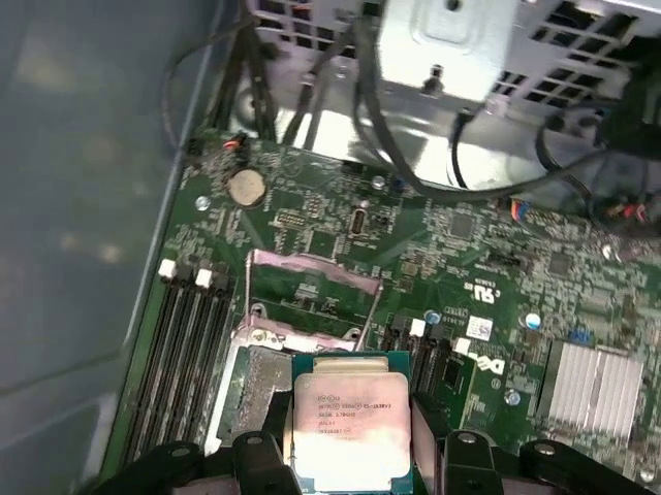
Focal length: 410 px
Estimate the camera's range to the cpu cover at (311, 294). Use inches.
9.1
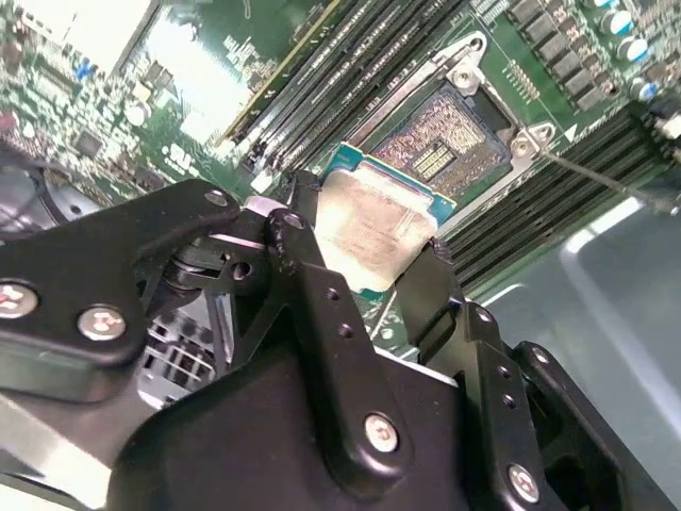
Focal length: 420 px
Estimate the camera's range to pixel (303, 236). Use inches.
4.2
